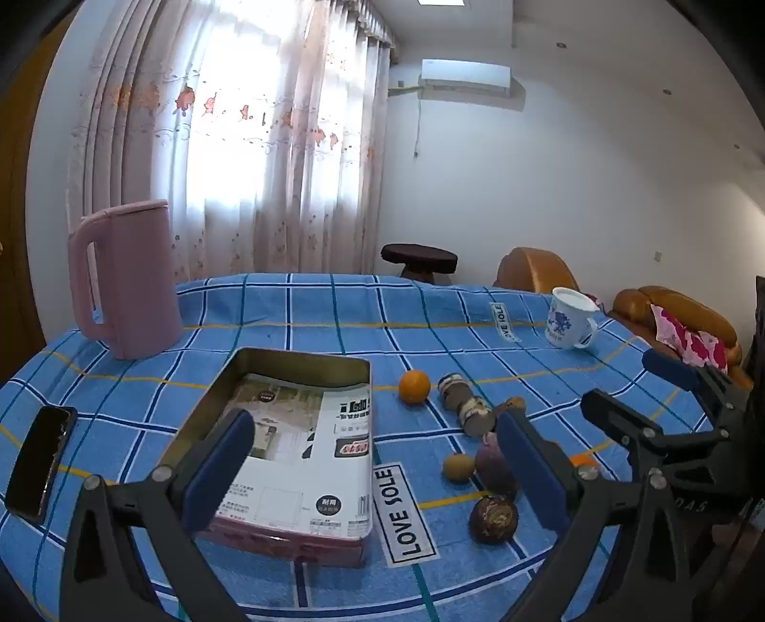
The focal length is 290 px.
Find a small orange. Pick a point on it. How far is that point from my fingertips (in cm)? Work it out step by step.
Where the fingertips would meet: at (373, 403), depth ≈ 13.1 cm
Small orange: at (415, 383), depth ≈ 30.8 cm
Ahead = object depth - fingertip depth = 30.8 - 13.1 = 17.7 cm
Right of the fingertips ≈ 4.5 cm
Down from the fingertips ≈ 2.5 cm
Straight-line distance = √(ahead² + right² + down²) = √(17.7² + 4.5² + 2.5²) = 18.4 cm
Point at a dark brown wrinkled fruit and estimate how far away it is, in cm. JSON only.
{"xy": [495, 515], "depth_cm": 16.6}
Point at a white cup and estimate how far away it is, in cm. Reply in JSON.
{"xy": [572, 327], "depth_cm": 45.3}
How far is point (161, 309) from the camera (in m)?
0.336
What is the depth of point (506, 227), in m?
2.283
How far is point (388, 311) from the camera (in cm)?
49.0
